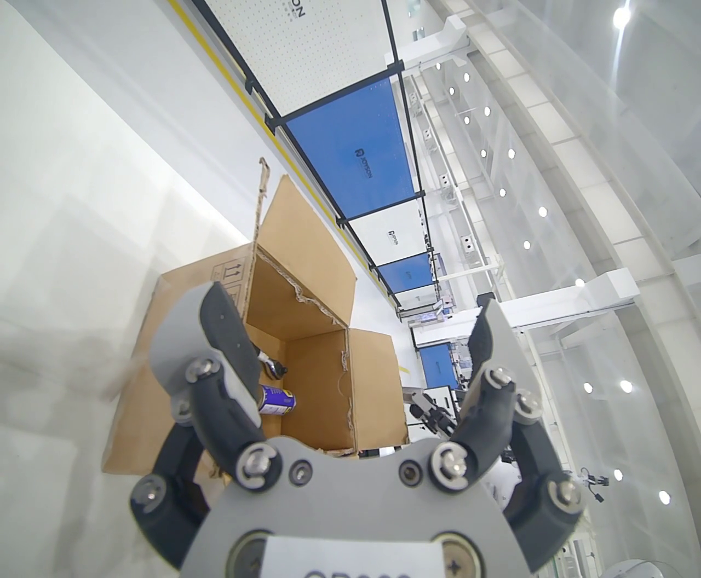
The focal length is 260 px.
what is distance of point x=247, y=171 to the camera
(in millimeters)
1715 millimeters.

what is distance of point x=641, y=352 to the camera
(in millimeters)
4392 millimeters.

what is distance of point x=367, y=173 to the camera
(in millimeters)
2795 millimeters.

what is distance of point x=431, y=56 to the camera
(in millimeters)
5269 millimeters.

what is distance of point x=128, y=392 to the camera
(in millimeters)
276 millimeters.

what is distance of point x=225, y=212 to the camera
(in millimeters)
1420 millimeters.

